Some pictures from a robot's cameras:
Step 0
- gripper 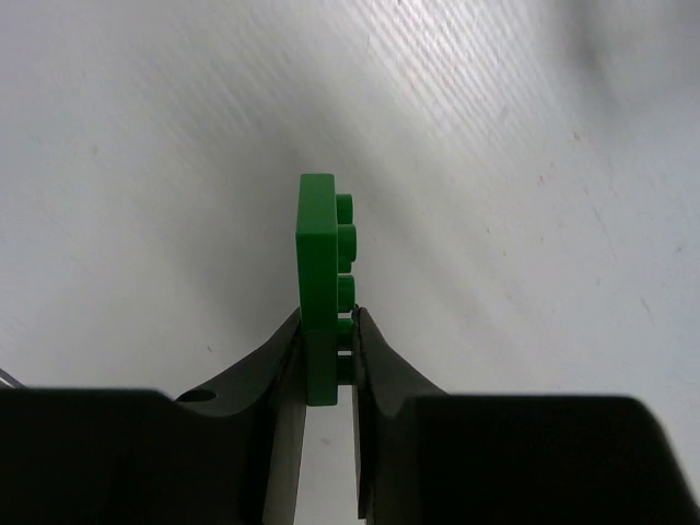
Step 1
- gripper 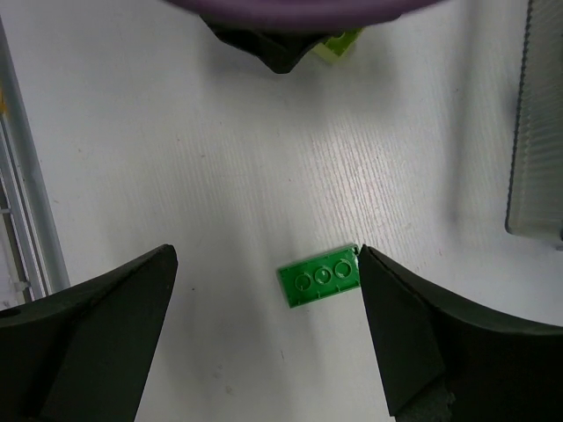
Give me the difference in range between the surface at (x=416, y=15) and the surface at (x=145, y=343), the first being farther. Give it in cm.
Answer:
14.9 cm behind.
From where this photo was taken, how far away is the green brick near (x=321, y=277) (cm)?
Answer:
Estimated at 27.0 cm.
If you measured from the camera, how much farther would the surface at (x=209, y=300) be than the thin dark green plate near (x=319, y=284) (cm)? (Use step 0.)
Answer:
That's about 10.5 cm.
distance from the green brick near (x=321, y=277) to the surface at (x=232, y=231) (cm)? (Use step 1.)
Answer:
7.9 cm or so.
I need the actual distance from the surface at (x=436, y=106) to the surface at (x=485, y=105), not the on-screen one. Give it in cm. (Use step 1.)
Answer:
Around 3.8 cm, point to point.
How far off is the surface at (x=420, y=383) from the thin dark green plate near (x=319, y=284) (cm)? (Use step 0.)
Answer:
Best guess: 3.6 cm.
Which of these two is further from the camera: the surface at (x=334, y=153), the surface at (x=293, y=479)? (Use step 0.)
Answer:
The surface at (x=334, y=153), it's more distant.
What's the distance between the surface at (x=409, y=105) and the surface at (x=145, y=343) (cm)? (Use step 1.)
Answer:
My estimate is 24.8 cm.
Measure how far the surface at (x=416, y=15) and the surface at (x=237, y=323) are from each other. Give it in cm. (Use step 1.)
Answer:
approx 28.3 cm
